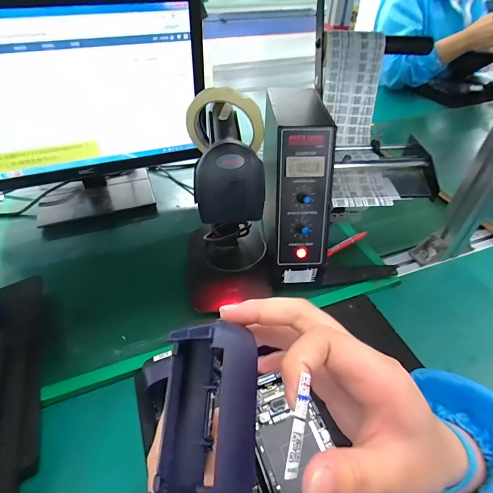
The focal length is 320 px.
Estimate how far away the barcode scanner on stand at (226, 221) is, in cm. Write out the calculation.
Endpoints: (216, 102), (231, 303)
True size ~ 26.3 cm
Apparent size = sqrt((231 - 216)**2 + (303 - 102)**2) = 202 px
Distance = focal length * true size / apparent size = 320 * 26.3 / 202 = 41.7 cm
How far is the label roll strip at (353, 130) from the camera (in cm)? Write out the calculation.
Endpoints: (349, 30), (365, 208)
True size ~ 25.4 cm
Apparent size = sqrt((365 - 349)**2 + (208 - 30)**2) = 179 px
Distance = focal length * true size / apparent size = 320 * 25.4 / 179 = 45.4 cm
